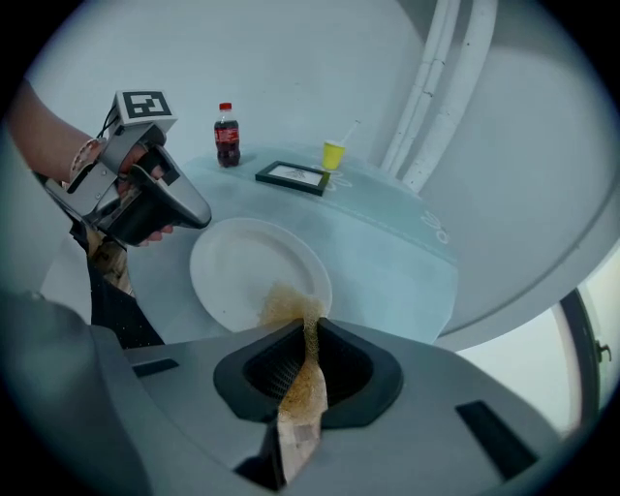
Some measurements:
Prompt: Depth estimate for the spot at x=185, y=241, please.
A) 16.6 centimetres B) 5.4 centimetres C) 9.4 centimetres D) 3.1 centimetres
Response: A)

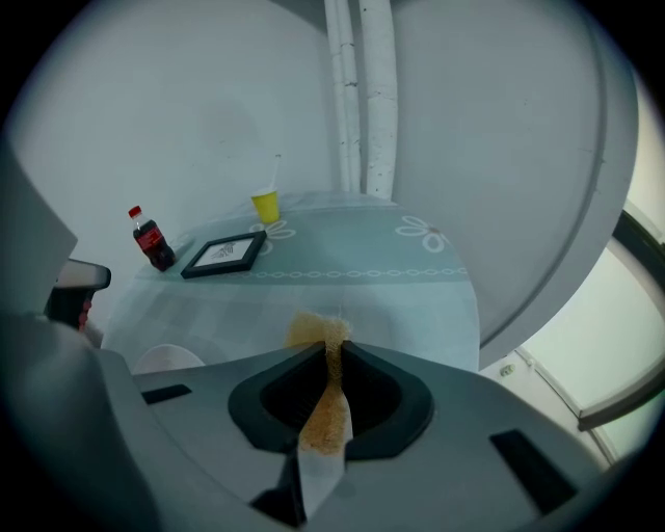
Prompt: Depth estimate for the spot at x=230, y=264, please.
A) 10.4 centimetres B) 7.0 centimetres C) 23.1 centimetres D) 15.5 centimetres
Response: C)

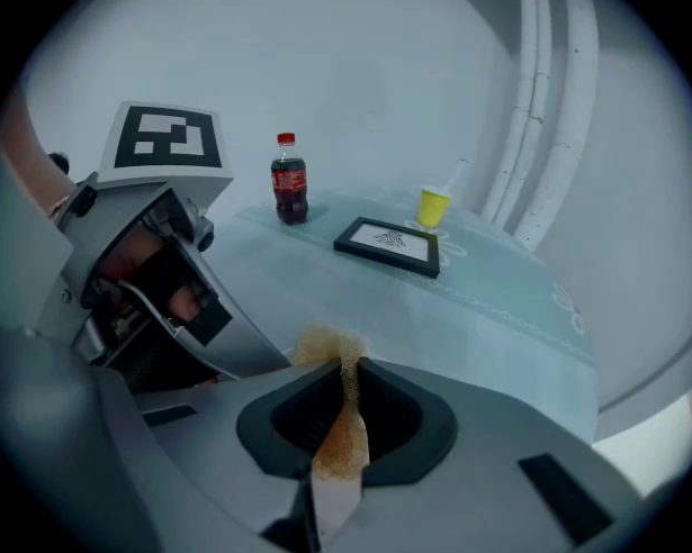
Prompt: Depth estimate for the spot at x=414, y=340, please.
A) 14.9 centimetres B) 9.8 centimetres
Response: A)

